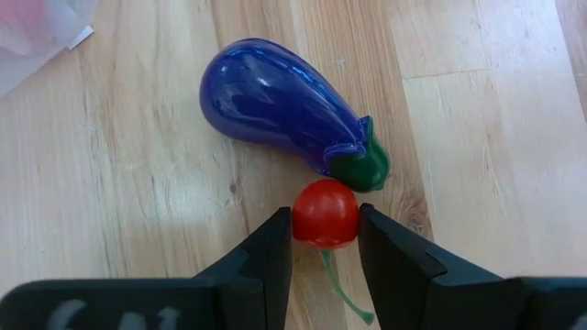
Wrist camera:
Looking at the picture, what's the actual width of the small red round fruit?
around 2.3 cm
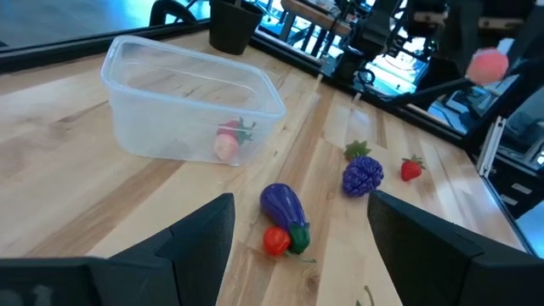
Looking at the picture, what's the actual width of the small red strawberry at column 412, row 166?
around 4.1 cm
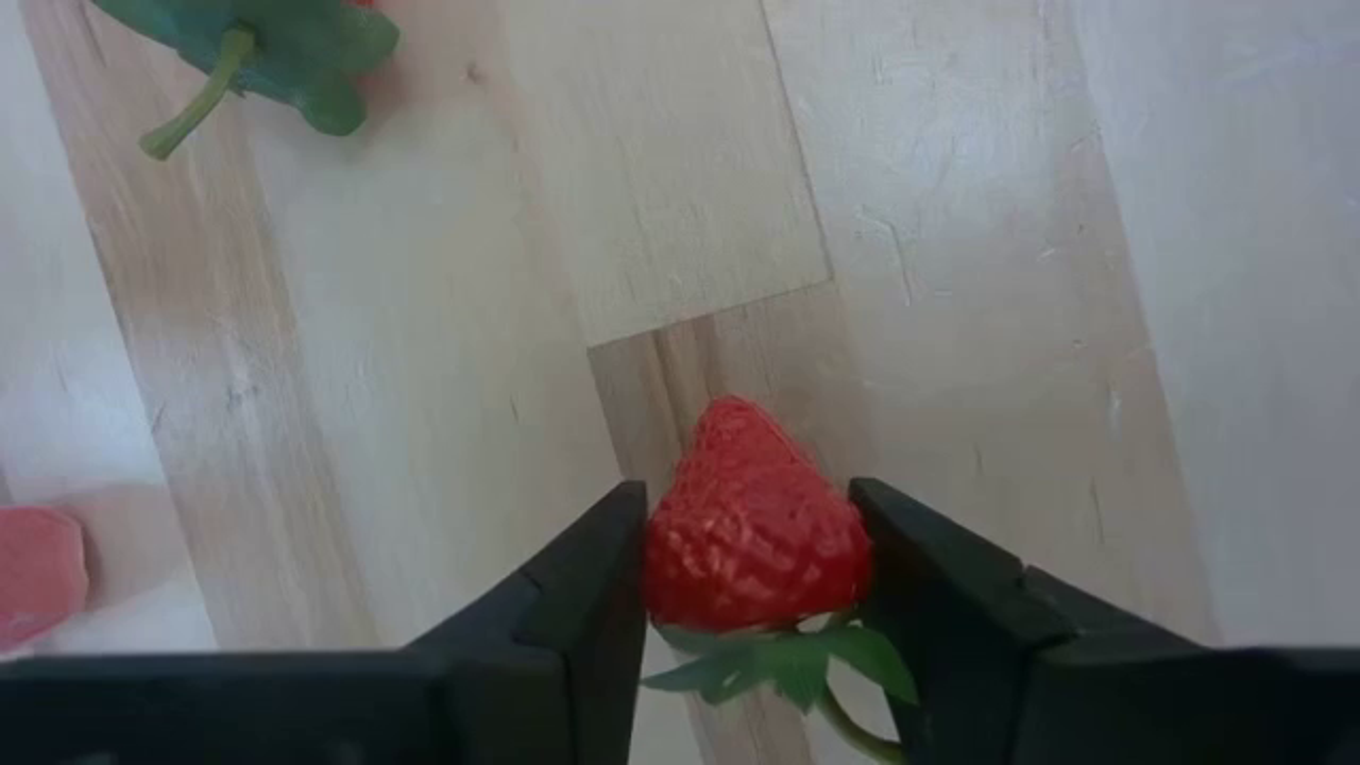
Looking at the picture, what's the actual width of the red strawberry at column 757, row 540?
around 2.7 cm
